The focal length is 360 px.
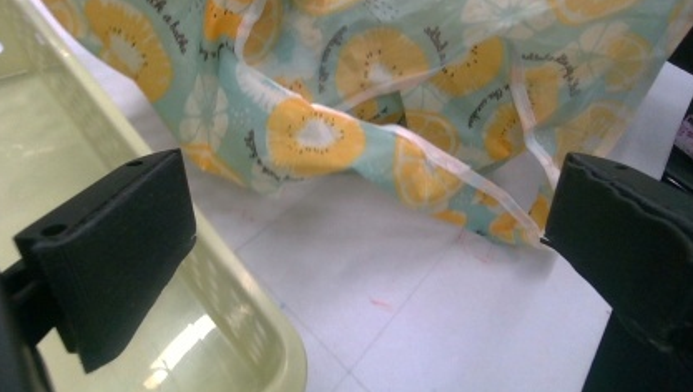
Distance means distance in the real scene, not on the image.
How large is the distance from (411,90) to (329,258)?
0.368 feet

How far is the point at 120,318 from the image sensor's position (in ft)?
0.209

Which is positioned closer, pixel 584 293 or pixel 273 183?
pixel 273 183

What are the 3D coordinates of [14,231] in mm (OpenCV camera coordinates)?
(-178, 19, 191)

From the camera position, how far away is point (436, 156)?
0.187 m

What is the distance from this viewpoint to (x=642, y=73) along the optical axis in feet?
0.632

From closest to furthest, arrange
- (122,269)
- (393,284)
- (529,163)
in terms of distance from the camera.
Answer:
(122,269), (393,284), (529,163)

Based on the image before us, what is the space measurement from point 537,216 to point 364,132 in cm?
15.3

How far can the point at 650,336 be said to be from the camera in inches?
2.44

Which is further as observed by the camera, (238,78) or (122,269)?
(238,78)

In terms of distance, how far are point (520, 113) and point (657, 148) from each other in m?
0.265

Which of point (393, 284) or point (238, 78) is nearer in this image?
point (238, 78)

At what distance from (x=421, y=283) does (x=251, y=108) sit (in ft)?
0.477

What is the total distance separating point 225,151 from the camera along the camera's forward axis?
0.186m

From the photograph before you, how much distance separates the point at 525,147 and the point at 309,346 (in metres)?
0.179

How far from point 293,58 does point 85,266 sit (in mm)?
170

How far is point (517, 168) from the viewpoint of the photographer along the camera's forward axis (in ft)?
0.989

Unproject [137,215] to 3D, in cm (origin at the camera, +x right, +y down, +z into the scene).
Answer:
(-3.9, 0.4, 6.6)

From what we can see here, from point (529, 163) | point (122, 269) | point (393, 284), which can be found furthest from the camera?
point (529, 163)

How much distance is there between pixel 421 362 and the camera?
0.202 metres

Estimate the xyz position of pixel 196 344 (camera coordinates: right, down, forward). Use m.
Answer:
(-0.075, 0.075, 0.180)

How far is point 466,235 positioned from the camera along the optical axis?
256 mm

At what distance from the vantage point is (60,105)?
0.782 feet
